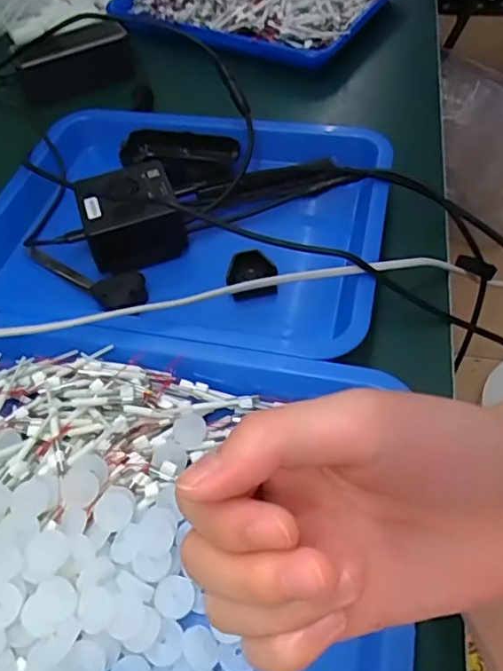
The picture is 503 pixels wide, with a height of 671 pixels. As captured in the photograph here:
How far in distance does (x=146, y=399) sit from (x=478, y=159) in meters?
1.277

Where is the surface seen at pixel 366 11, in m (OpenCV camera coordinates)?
(0.133, -0.375, 0.649)

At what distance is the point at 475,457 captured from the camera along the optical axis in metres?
0.163

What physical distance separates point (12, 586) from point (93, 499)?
0.059m

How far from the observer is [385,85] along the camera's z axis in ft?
2.085

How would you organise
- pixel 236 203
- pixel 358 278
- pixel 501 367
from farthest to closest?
pixel 501 367, pixel 236 203, pixel 358 278

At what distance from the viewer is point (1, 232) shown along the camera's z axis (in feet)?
1.494

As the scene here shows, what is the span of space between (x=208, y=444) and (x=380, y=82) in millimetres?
482

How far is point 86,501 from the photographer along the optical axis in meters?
0.326

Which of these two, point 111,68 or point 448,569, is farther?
point 111,68

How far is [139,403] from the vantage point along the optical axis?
14.39 inches

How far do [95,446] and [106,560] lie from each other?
0.067 metres

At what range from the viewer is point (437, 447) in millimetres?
160

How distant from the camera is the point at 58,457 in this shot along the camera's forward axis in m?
0.332

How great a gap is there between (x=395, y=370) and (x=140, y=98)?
396 mm

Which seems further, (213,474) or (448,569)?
(448,569)

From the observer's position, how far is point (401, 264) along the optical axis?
411 millimetres

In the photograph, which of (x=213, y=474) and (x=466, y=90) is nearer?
(x=213, y=474)

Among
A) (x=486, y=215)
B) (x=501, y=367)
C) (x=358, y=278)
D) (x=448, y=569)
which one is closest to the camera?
(x=448, y=569)

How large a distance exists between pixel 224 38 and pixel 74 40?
16.9 cm

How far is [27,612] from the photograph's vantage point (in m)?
0.279

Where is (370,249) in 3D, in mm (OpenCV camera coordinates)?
(107, -77, 511)

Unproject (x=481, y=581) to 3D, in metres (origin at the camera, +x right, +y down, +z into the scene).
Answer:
(0.070, 0.075, 0.174)
